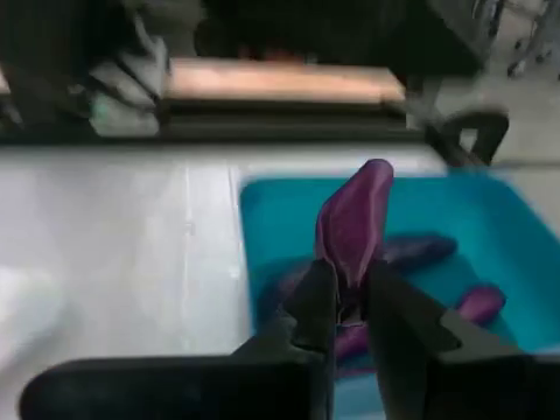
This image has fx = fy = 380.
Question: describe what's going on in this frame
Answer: A black gripper is holding a purple object that looks like an eggplant above a teal bin. More purple, elongated items are lying in the bin, which sits on a white surface. The background is cluttered and out of focus, with dark shapes and an orange-brown strip.

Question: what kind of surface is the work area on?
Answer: It's a white, slightly shiny tabletop.

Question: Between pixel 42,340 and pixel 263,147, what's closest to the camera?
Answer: pixel 42,340

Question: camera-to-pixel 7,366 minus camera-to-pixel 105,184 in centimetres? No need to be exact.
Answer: About -10cm.

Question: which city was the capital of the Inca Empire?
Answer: Cusco, in what is now Peru, was the Inca capital.

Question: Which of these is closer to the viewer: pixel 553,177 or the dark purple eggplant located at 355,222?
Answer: The dark purple eggplant located at 355,222 is closer to the camera.

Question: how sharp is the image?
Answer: Quite blurry overall.

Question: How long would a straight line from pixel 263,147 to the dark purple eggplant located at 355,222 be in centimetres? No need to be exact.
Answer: 26cm or so.

